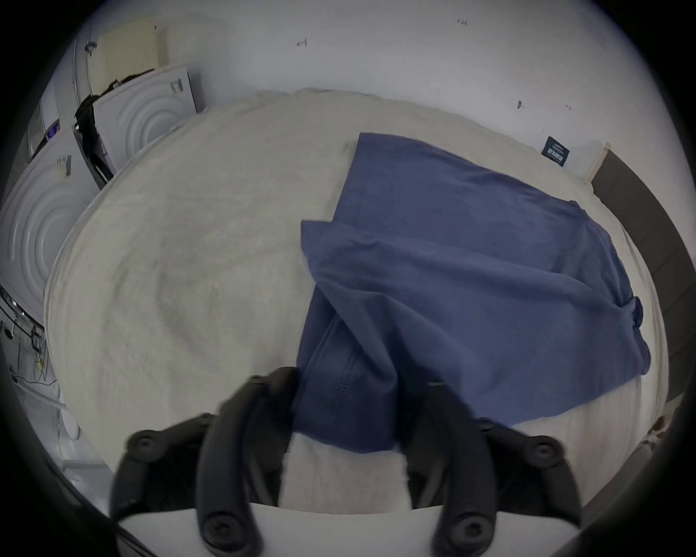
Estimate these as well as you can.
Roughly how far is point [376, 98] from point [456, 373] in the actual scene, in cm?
84.1 cm
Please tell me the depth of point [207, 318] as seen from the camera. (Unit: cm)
12.2 cm
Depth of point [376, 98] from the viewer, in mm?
552 mm
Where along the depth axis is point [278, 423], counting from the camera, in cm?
8.7 cm
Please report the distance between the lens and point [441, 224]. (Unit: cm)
17.7 cm
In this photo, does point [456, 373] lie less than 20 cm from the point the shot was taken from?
Yes
